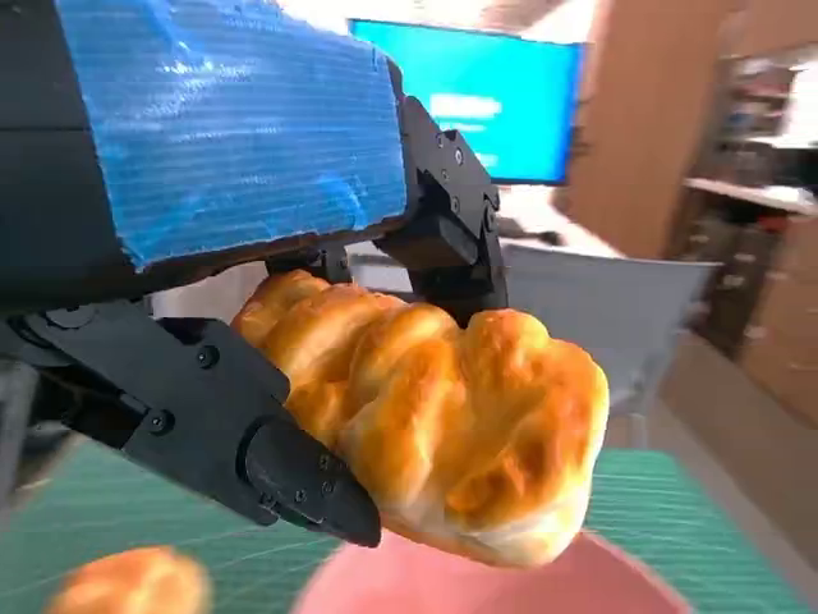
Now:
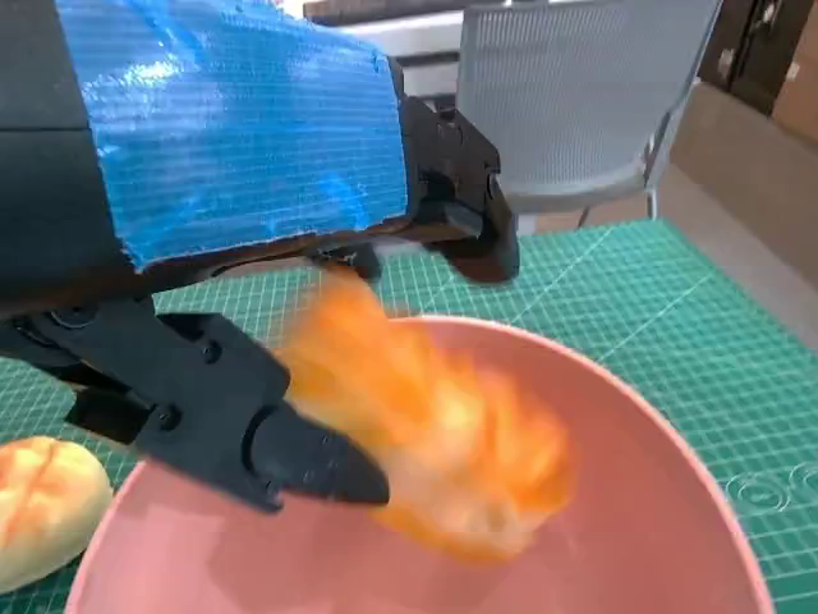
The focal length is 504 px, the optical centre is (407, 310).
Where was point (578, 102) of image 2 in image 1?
[583, 332]
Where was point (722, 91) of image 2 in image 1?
[698, 335]
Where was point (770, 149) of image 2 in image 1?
[741, 395]
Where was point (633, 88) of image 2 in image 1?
[630, 329]
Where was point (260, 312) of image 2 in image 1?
hidden
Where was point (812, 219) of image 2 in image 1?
[784, 469]
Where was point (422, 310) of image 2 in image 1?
hidden
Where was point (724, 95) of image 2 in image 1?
[699, 339]
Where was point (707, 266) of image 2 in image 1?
[708, 504]
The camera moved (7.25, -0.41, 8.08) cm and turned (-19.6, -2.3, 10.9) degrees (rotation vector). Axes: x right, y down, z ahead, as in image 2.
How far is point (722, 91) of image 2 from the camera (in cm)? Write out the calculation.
In image 1: (698, 335)
Lens distortion: small
Without the rotation = (698, 335) rotated by (19.6, 2.3, -10.9) degrees = (728, 93)
Disparity in x = 728 − 722 = 6 px, too small to triangulate
Depth by eye ≈ 259.1 cm
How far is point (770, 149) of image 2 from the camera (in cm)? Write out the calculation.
In image 1: (741, 395)
Lens distortion: small
Without the rotation = (741, 395) rotated by (19.6, 2.3, -10.9) degrees = (773, 151)
Disparity in x = 773 − 770 = 3 px, too small to triangulate
Depth by eye ≈ 209.0 cm
